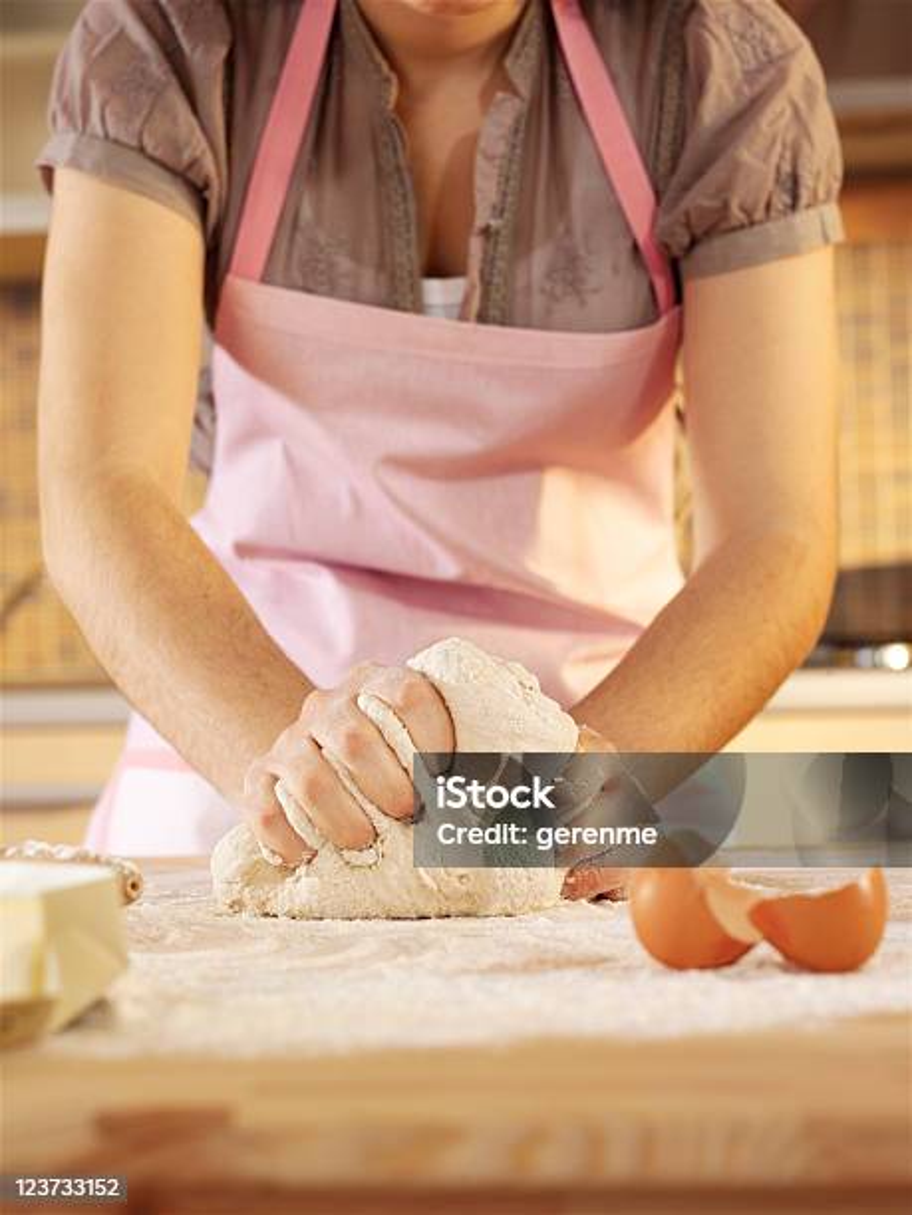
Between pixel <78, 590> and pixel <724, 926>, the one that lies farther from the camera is pixel <78, 590>.
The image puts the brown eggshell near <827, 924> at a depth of 99.5 cm.
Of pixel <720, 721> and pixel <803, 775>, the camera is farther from pixel <720, 721>.
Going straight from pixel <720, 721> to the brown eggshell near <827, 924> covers 44.9 cm.
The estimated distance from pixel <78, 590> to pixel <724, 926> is 56.7 cm.
